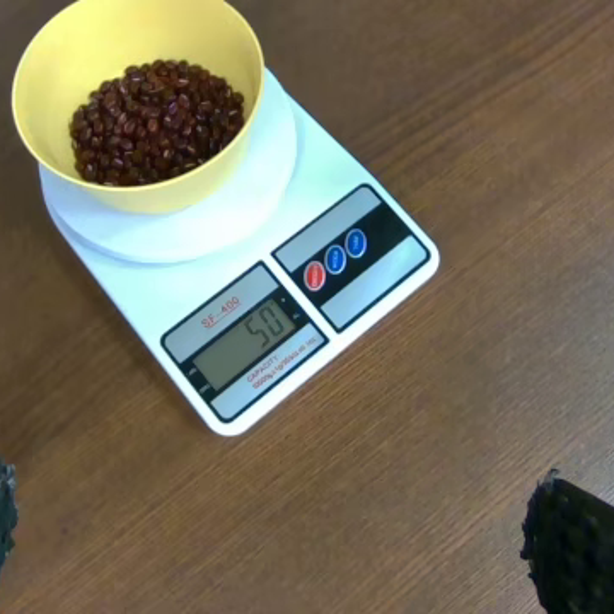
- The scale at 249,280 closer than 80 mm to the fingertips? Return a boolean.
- false
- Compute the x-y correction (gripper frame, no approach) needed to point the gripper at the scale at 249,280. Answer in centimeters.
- left: 1.5 cm, then down: 4.3 cm
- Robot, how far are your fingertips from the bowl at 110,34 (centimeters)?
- around 27.9 cm
